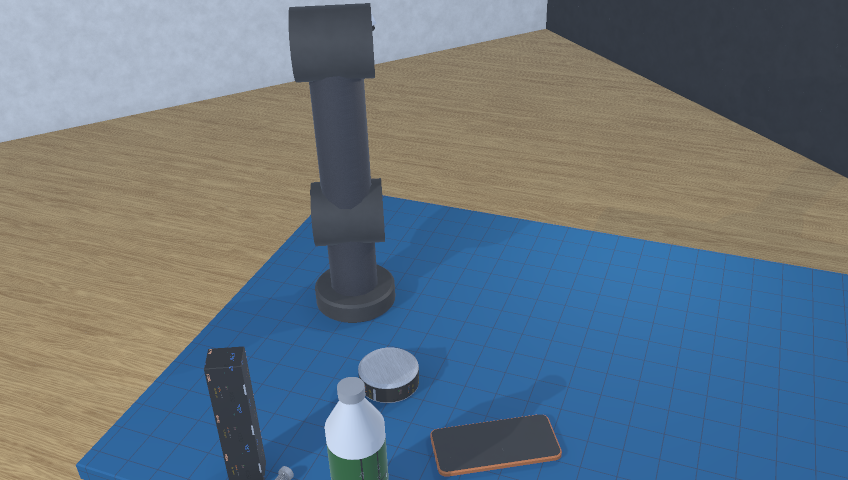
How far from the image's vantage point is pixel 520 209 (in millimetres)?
3183

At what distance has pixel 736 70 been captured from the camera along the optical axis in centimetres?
368.8

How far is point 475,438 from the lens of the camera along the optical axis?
1078mm

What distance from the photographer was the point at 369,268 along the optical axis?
4.221ft

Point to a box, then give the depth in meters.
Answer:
(235,413), 0.966 meters

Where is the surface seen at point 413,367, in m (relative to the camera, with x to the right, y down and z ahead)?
(-0.015, 0.178, 1.157)

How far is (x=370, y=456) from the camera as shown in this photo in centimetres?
91.8

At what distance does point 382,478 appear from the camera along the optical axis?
3.125ft

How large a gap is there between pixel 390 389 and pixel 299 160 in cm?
255.4

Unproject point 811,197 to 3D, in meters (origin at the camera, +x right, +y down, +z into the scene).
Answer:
(1.498, -0.164, 3.201)

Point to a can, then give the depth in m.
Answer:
(389, 375), 1.144 m

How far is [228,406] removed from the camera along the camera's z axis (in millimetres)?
960

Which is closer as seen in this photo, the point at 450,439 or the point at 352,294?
the point at 450,439

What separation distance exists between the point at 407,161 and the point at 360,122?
240.2cm

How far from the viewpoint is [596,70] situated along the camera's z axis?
4.349 metres

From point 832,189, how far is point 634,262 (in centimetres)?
222.4

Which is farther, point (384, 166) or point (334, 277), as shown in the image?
point (384, 166)

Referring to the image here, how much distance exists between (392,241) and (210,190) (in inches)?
81.00

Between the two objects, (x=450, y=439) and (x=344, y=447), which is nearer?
(x=344, y=447)
